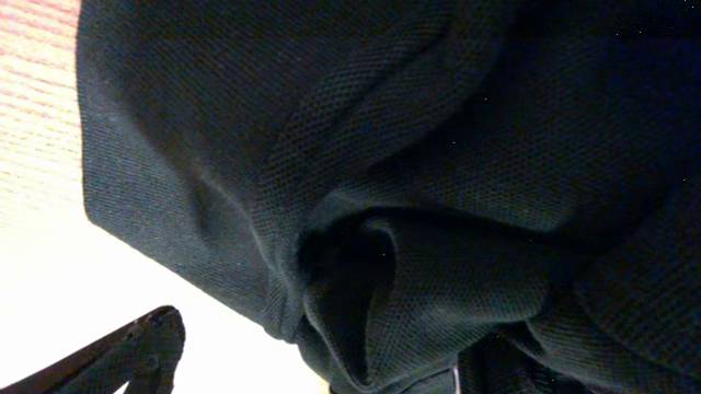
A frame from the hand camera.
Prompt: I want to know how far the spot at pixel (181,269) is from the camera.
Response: 11.3cm

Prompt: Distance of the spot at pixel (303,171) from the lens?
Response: 6.8cm

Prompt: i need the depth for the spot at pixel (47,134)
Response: 9.9cm

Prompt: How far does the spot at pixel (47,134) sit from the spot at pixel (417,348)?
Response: 11.4cm

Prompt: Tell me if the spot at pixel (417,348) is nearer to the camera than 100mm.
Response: Yes

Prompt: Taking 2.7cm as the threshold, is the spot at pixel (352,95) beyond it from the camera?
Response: Yes

